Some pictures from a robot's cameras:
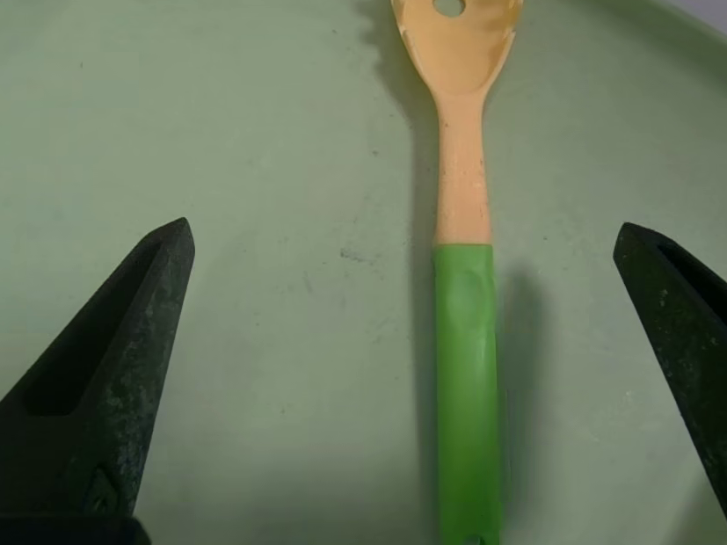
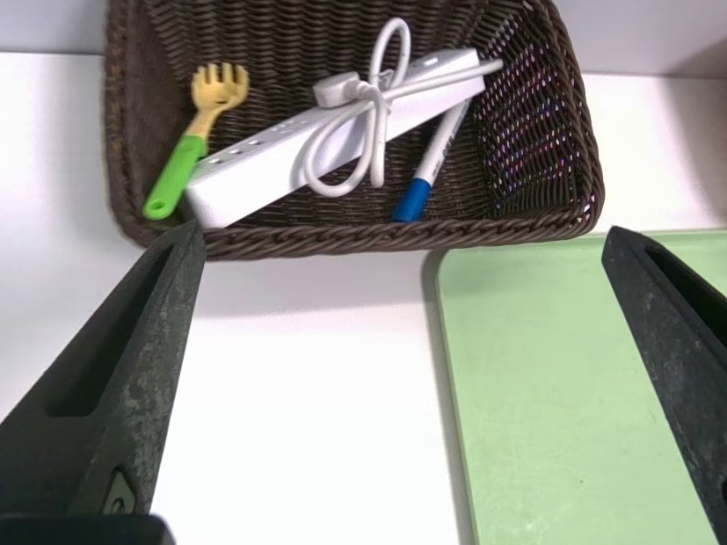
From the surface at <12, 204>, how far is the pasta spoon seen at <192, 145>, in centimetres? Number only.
14.9
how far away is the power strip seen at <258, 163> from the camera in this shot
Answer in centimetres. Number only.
33.8
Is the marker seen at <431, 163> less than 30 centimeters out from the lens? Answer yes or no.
no
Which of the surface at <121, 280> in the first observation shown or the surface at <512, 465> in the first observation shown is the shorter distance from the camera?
surface at <121, 280> in the first observation shown
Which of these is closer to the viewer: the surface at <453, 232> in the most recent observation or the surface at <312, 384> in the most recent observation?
surface at <453, 232> in the most recent observation
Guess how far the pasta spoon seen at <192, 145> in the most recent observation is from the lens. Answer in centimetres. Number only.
34.1
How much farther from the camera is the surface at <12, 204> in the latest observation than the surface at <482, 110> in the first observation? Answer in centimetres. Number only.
23.8
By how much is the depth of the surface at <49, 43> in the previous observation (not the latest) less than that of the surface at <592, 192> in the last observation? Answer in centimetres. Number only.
20.0
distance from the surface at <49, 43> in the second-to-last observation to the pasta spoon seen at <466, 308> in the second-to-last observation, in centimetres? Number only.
14.2
